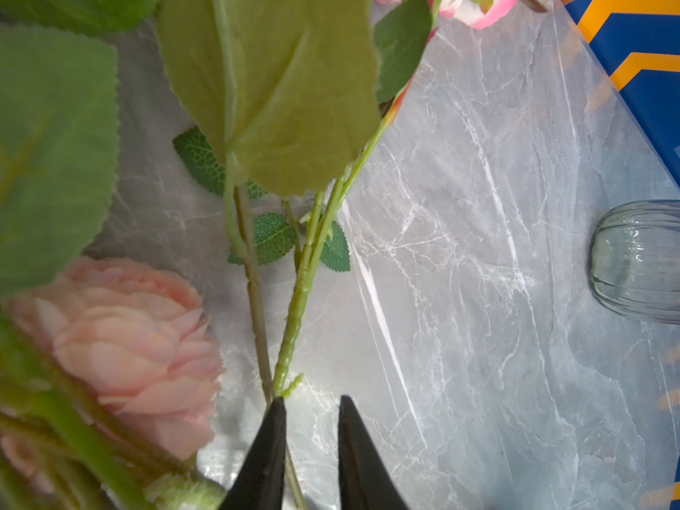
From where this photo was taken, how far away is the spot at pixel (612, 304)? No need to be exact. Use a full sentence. Measured from the camera, the spot at pixel (612, 304) is 0.29 m away.
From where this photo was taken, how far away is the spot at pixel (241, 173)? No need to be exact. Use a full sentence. Measured from the camera, the spot at pixel (241, 173) is 0.07 m away.
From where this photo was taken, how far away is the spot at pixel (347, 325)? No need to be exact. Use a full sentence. Measured from the camera, the spot at pixel (347, 325) is 0.15 m away.
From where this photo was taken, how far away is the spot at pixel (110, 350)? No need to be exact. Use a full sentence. Measured from the camera, the spot at pixel (110, 350) is 0.07 m away.
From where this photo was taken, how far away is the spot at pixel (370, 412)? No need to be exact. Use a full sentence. Measured from the camera, the spot at pixel (370, 412) is 0.17 m away.
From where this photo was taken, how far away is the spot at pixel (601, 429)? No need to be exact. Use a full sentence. Measured from the camera, the spot at pixel (601, 429) is 0.34 m away.
